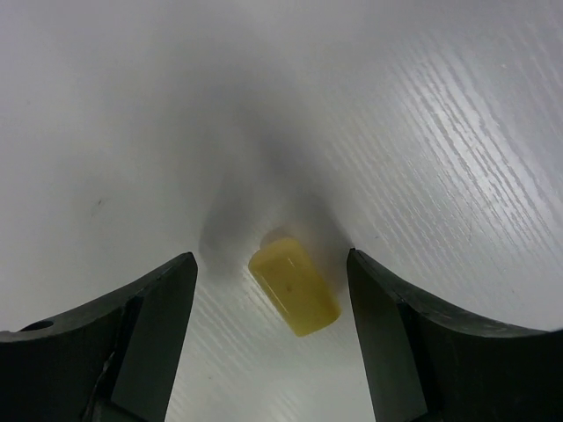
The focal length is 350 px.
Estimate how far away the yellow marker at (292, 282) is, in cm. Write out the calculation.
Real size ≈ 4.1 cm
Edge pixels: (267, 245), (322, 327)
Size in the image = √((322 − 267)² + (327 − 245)²) = 99 px
Depth = focal length × real size / size in the image = 350 × 4.1 / 99 = 14.5 cm
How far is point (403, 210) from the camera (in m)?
0.146
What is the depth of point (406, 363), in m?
0.078
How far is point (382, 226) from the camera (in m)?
0.148
